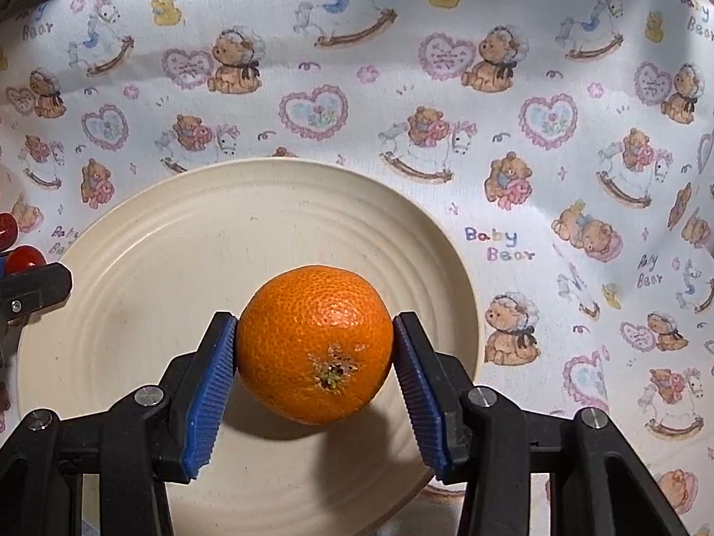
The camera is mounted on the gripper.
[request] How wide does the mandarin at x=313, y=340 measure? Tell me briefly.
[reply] About 0.045m across.
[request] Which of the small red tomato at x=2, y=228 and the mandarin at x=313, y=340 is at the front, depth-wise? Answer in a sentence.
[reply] It's the mandarin.
